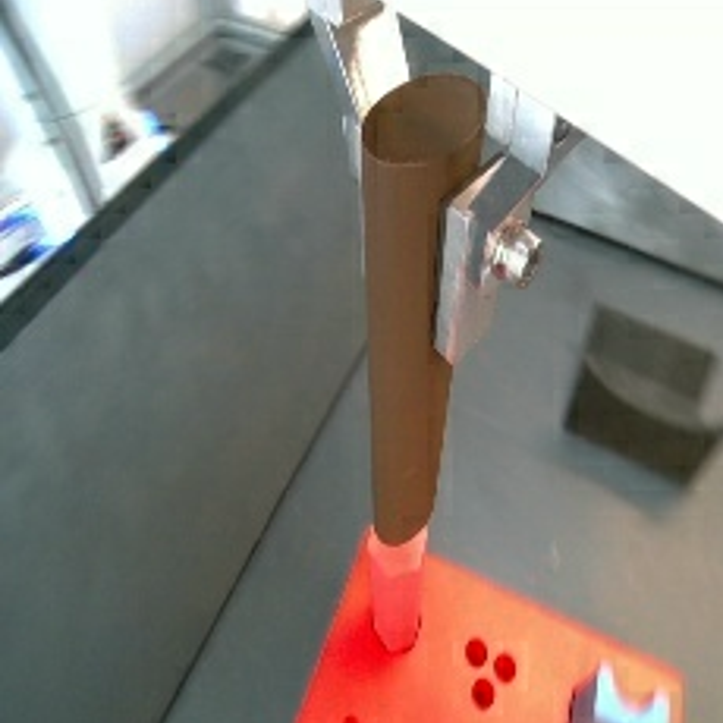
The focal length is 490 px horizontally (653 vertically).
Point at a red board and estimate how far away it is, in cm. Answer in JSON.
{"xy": [441, 705], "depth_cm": 32.0}
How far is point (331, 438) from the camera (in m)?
0.477
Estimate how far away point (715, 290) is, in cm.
56.5
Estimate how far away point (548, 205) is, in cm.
61.2
